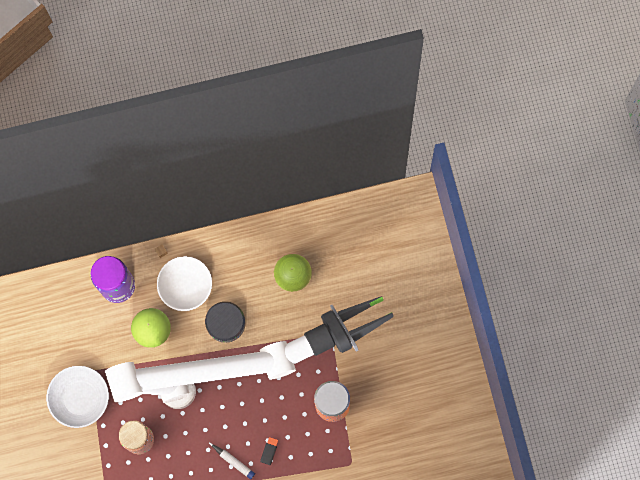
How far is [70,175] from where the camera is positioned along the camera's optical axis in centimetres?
362.2

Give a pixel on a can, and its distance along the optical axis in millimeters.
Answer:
(225, 322), 3450 millimeters

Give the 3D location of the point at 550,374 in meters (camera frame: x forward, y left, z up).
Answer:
(4.387, -0.622, -0.363)

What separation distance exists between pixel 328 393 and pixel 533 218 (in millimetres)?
1329

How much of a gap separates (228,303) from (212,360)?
11.40 inches

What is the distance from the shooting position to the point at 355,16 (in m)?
4.613

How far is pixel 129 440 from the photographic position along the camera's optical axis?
3.322 metres

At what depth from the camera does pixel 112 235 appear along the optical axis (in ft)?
13.895

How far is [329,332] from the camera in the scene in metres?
3.256

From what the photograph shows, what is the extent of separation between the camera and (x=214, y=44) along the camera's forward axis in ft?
15.101

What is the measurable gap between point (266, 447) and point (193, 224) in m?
1.059

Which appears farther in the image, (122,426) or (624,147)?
(624,147)

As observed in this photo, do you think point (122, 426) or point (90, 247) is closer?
point (122, 426)

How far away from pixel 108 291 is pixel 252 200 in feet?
3.053

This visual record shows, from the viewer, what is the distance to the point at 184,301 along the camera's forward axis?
3492 millimetres

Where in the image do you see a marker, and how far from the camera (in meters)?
(234, 462), 3.405 meters

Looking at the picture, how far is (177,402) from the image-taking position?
3416 millimetres

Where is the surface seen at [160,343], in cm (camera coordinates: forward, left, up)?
(343.2, 33.7, -21.9)
